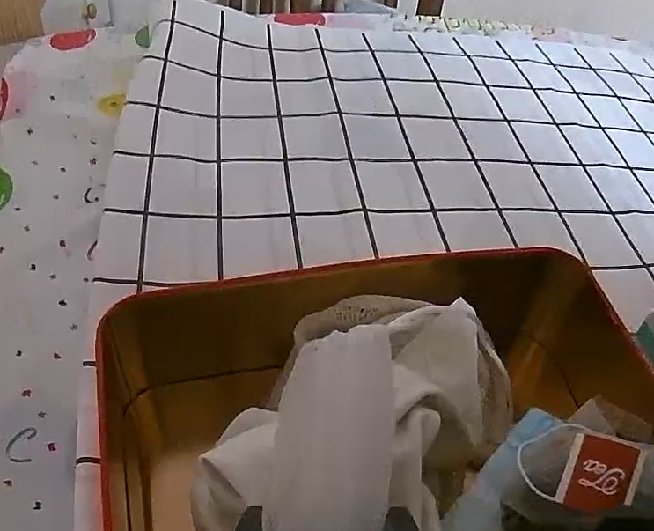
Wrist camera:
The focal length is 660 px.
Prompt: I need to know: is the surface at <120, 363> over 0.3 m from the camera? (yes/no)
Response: no

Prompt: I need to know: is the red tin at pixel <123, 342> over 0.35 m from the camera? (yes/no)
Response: no

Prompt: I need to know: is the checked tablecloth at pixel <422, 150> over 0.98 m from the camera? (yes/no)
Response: no

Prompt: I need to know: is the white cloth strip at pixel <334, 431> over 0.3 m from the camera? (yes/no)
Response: no

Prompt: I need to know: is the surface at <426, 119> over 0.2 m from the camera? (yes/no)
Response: yes

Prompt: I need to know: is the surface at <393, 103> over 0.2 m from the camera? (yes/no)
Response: yes

